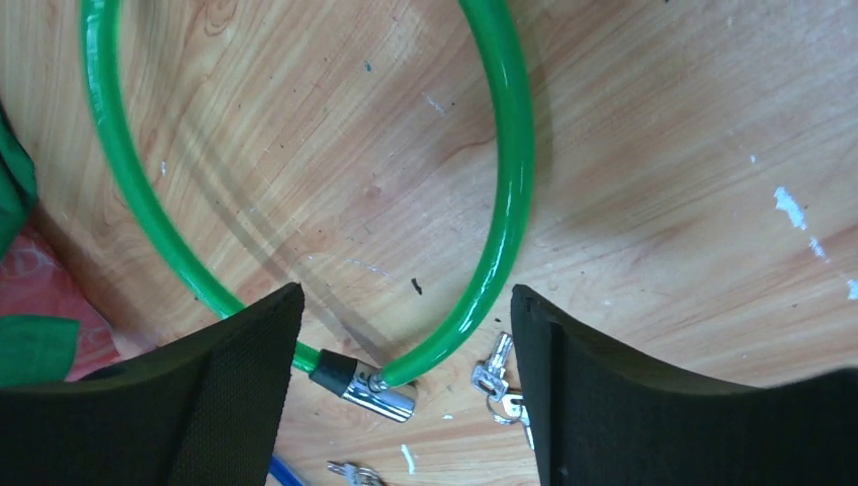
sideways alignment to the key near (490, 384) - Right by 0.038 m.
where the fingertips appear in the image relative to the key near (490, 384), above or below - Above.
